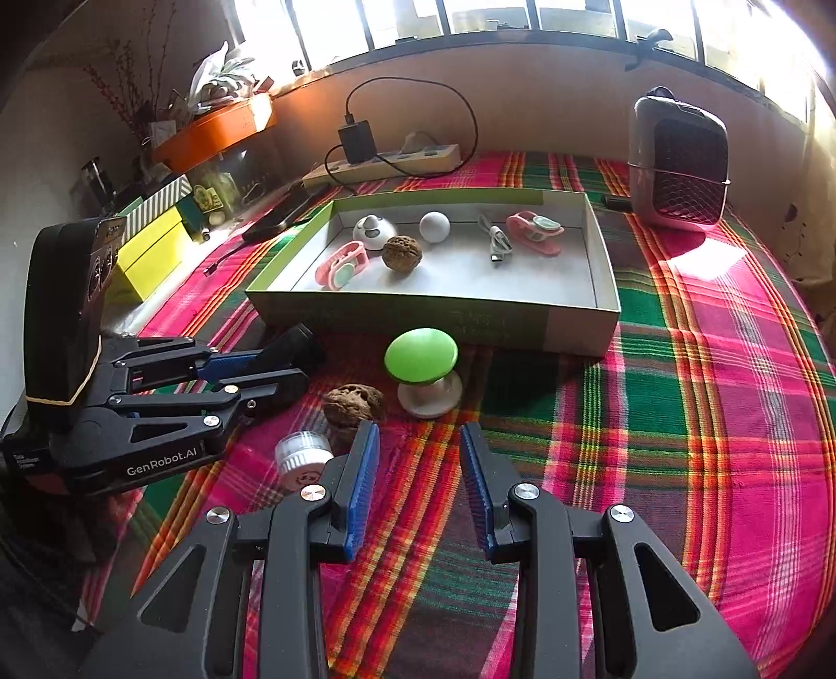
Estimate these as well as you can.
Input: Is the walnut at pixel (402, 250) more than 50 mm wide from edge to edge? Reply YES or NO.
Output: NO
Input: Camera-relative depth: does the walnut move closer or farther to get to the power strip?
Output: farther
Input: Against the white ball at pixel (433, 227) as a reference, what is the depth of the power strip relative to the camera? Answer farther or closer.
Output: farther
